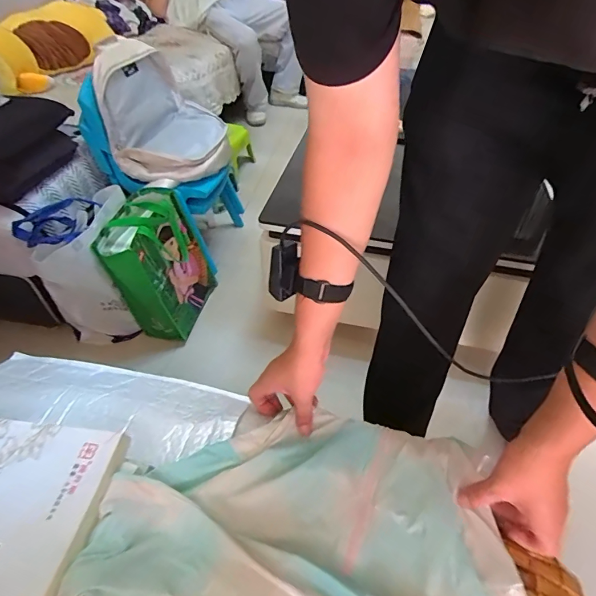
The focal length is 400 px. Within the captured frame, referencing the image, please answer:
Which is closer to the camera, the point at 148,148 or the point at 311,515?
the point at 311,515

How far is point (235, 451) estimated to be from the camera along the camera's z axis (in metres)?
0.48

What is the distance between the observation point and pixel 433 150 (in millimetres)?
466

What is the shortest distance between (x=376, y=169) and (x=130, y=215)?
84.8cm

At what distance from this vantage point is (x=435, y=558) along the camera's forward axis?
402 millimetres

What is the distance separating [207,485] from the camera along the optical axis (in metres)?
0.44

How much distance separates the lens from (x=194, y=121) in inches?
47.84

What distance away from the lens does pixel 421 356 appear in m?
0.76

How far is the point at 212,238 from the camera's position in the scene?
1496 mm

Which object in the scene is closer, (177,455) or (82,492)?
(82,492)

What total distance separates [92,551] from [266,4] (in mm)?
2444

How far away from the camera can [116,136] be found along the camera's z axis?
3.454 ft

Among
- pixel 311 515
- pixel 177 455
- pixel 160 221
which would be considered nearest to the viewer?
pixel 311 515

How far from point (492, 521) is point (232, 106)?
2.07 meters

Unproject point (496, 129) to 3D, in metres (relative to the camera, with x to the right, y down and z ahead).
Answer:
(0.219, -0.186, 0.434)

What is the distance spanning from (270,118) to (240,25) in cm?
45.7

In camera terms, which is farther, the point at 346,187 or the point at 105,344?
the point at 105,344

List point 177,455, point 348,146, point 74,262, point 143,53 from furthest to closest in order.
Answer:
point 143,53
point 74,262
point 177,455
point 348,146

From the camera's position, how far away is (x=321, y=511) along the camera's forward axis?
43.2 cm

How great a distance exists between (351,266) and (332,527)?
0.28 meters

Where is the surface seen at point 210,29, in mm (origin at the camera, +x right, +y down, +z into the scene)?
(-441, -1360, 2004)

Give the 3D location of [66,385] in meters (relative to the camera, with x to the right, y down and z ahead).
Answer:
(-0.323, 0.121, 0.573)

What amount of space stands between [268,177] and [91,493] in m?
1.59
